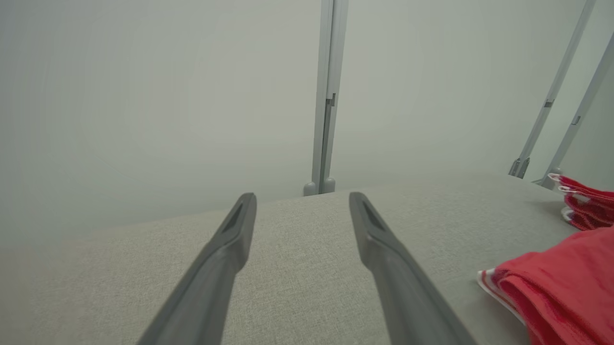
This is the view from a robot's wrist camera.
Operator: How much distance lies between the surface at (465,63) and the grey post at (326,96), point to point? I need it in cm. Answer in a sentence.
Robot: Measured point to point, the surface at (465,63) and the grey post at (326,96) are 48.9 centimetres apart.
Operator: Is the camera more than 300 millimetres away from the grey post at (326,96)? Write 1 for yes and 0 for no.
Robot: 1
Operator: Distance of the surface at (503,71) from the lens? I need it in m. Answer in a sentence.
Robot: From where the picture was taken, the surface at (503,71) is about 0.802 metres away.
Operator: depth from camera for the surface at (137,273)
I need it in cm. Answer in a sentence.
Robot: Seen from the camera, the surface at (137,273) lies at a depth of 25.3 centimetres.
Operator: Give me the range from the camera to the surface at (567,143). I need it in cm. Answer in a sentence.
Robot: The camera sees the surface at (567,143) at a depth of 85.5 centimetres.
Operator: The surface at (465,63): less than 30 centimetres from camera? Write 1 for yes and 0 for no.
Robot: 0
